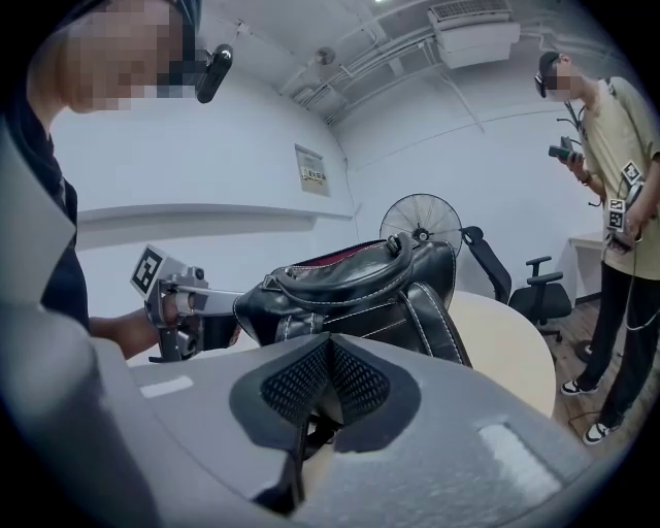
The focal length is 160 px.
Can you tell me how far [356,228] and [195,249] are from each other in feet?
5.787

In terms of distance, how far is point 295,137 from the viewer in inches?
54.96

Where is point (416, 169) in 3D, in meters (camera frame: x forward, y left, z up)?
(1.513, -0.974, 0.991)

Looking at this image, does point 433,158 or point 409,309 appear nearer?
point 409,309

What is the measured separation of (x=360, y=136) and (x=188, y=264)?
2.376 m

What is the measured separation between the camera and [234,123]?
2.954 feet

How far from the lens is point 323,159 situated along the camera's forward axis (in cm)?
170.7

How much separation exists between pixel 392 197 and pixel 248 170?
1.542 metres

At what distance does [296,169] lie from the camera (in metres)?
1.350

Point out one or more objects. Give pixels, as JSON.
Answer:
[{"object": "bag", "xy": [351, 300]}]

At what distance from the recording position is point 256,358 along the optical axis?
0.067 meters

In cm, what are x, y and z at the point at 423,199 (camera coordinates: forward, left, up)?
(123.5, -83.2, 51.2)

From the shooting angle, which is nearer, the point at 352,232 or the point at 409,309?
the point at 409,309

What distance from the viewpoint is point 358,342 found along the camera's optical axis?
9.0 centimetres

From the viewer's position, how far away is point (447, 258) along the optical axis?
128 mm

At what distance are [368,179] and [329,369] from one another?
84.09 inches

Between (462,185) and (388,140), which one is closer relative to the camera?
(462,185)

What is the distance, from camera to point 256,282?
3.500 ft
